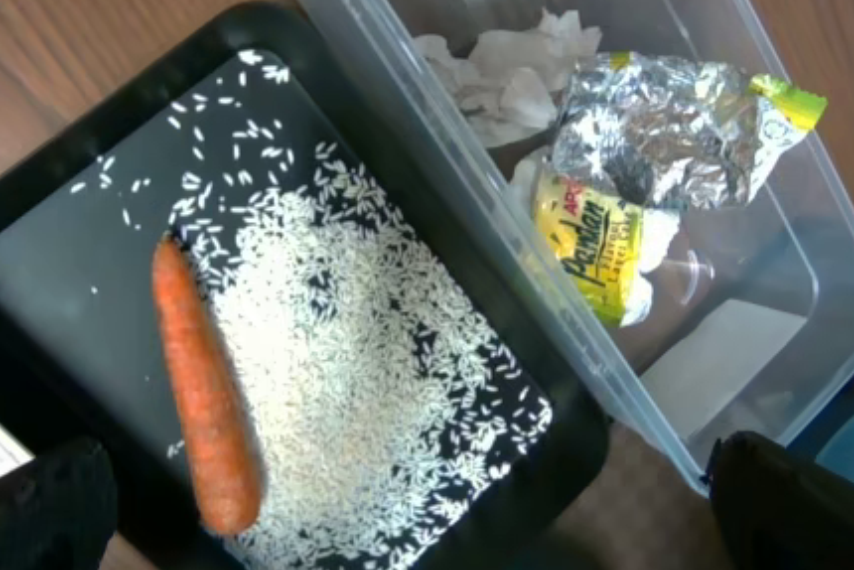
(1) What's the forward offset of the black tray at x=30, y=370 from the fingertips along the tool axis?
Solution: 14.9 centimeters.
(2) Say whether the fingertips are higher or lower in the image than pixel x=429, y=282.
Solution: Lower.
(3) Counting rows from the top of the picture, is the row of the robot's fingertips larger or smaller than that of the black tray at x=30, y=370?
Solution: Larger.
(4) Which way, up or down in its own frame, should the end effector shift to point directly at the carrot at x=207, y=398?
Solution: Down.
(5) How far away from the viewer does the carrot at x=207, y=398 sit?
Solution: 27.2 centimeters.
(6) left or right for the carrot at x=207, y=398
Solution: Left.
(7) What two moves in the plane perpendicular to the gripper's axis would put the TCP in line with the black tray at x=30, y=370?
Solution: Left: 15.9 centimeters, down: 9.6 centimeters.
